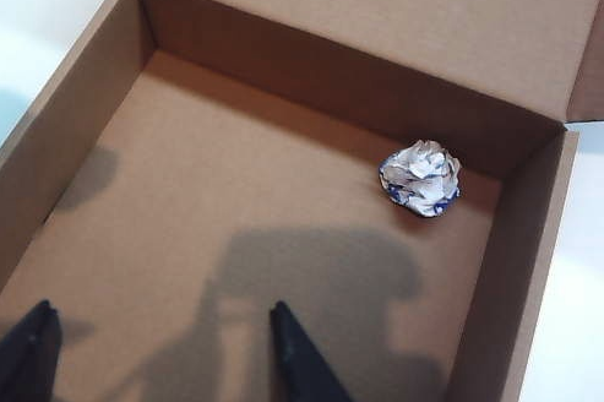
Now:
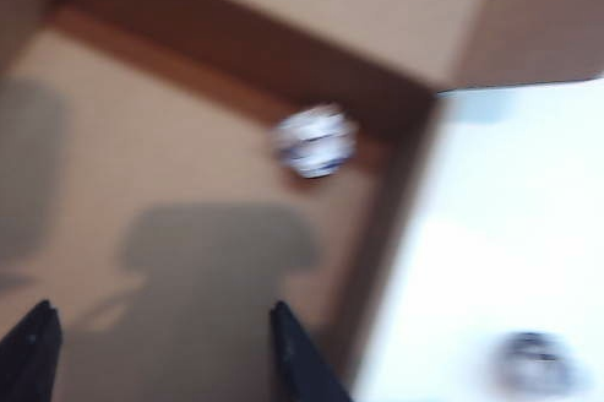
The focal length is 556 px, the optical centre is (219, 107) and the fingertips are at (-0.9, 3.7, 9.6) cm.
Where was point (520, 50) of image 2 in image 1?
out of view
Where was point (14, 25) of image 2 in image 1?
[115, 72]
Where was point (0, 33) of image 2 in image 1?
[102, 81]
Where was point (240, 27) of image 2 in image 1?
[337, 65]
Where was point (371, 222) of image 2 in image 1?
[486, 262]
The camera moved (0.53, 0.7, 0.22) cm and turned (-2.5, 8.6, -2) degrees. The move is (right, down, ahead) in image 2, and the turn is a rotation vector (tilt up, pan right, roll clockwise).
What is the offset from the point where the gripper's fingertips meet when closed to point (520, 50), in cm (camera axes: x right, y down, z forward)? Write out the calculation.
In image 1: out of view, so can't triangulate
Depth ≈ 22.0 cm
Right of the camera = (x - centre x) · depth / focal length = (520 - 219) · 22.0 / 556 = 11.9 cm
Down from the camera = (y - centre y) · depth / focal length = (50 - 107) · 22.0 / 556 = -2.3 cm
Offset = (right, down, depth) - fingertips = (11.9, -2.3, 22.0) - (-0.9, 3.7, 9.6) = (12.8, -6.0, 12.4) cm
Between the fingers? no
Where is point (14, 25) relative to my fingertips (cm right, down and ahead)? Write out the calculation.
In image 1: (115, 72)
Lens distortion: small
Corrected for the turn = (115, 72) rotated by (2.5, -8.6, 2) degrees = (27, 40)
Shift in y = 40 - 25 = 15 px
Pixels from centre = 40 - 107 = -67 px
Depth = (focal length · move down - pixels from centre · move ahead) / shift = (556 · 0.7 - (-67) · 0.22) / 15 = (389.2 - (-14.74)) / 15 = 403.94 / 15 = 26.9 cm
Right of the camera = (x - centre x) · depth / focal length = (14 - 219) · 26.9 / 556 = -9.9 cm
Down from the camera = (y - centre y) · depth / focal length = (25 - 107) · 26.9 / 556 = -4.0 cm
Offset = (right, down, depth) - fingertips = (-9.9, -4.0, 26.9) - (-0.9, 3.7, 9.6) = (-9.0, -7.7, 17.3) cm
Between the fingers? no
